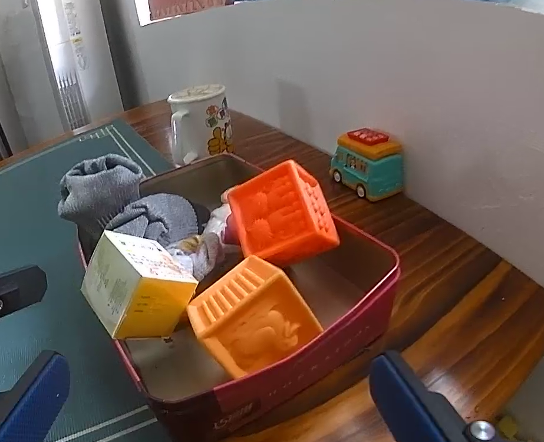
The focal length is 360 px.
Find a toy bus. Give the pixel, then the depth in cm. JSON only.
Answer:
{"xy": [368, 165], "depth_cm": 38.2}

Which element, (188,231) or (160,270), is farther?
(188,231)

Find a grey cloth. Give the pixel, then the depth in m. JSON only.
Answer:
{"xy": [109, 194], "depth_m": 0.249}

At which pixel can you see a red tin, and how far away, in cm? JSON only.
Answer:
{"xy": [345, 336], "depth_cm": 19.9}

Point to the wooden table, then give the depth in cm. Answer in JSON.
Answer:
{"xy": [433, 259], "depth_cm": 31.0}

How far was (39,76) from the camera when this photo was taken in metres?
1.20

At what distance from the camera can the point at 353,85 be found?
1.359 feet

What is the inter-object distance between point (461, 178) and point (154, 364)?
1.057ft

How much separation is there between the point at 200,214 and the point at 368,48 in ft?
0.87

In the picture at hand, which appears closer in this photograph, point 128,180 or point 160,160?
point 128,180

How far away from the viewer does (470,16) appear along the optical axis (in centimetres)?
24.2

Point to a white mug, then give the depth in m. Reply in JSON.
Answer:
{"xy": [199, 124], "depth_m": 0.476}

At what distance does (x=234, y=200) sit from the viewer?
0.25 metres

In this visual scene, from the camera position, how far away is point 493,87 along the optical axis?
256mm

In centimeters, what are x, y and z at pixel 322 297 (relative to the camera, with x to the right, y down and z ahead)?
(4.0, 5.9, 27.8)

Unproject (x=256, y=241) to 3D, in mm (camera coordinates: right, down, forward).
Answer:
(-10, 14, 235)

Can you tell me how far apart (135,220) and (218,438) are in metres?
0.17

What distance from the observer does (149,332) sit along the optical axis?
193 millimetres

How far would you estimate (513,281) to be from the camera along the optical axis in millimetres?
274

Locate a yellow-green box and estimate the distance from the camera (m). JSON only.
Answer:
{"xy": [132, 286], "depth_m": 0.176}

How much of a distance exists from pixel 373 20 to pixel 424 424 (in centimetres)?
38.5

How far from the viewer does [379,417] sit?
19.3 centimetres
